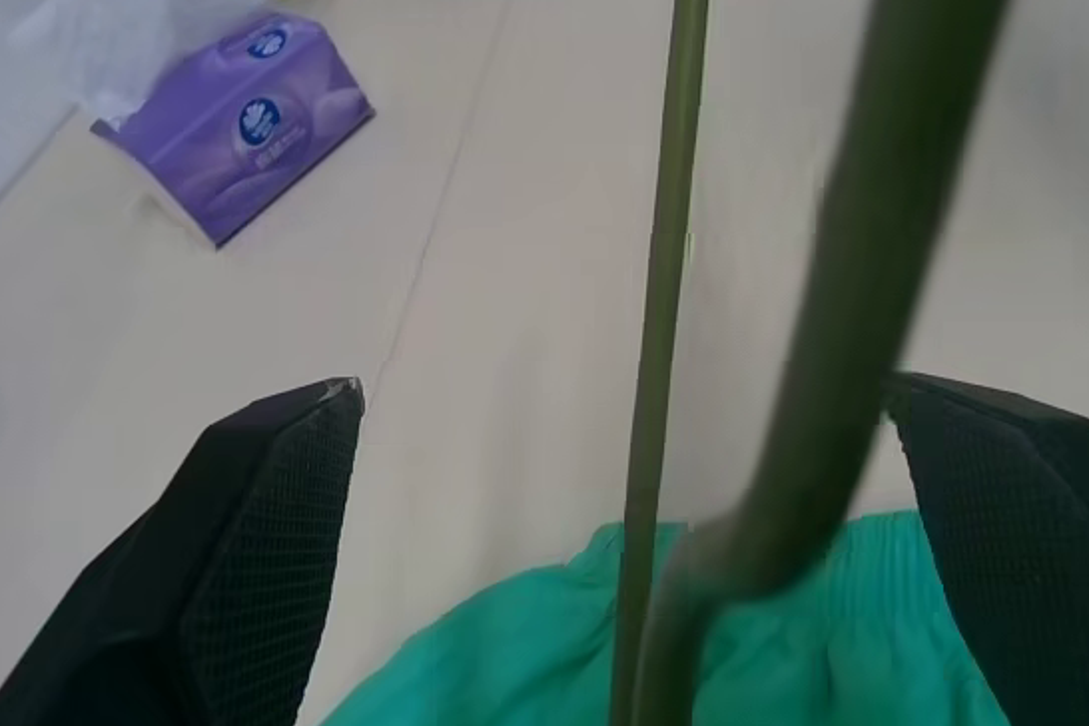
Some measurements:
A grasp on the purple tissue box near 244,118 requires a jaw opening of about 0.079 metres.
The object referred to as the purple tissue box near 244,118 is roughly 0.115 metres long.
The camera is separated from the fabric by 0.167 metres.
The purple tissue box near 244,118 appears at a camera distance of 0.390 metres.
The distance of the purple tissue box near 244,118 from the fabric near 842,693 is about 0.363 metres.
